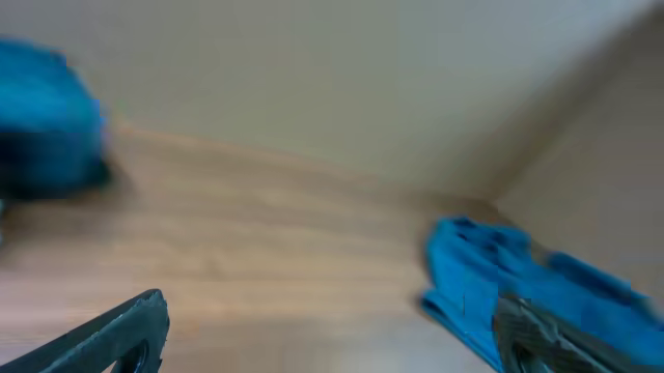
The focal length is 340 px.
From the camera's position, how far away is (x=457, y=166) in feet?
2.918

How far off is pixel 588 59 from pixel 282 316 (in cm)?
95.0

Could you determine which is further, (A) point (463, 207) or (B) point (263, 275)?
(A) point (463, 207)

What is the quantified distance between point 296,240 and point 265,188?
0.126 meters

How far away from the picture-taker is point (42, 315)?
0.241 metres

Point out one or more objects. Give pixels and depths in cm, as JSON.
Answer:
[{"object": "blue shirt", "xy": [488, 275], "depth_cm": 58.4}]

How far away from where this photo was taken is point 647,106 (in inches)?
31.35

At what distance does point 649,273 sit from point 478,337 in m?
0.632

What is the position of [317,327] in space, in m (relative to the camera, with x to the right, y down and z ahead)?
(-0.015, 0.142, 0.339)

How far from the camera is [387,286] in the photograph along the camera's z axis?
17.72 inches

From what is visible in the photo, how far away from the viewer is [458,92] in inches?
29.04

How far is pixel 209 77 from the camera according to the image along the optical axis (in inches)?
21.18

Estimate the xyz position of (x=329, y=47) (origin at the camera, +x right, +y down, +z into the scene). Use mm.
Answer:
(-5, -242, 578)

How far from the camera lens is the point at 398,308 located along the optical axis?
0.422m

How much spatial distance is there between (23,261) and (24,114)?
0.118 metres

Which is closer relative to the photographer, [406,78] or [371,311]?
[371,311]

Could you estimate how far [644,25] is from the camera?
813 mm

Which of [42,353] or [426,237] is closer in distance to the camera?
[42,353]
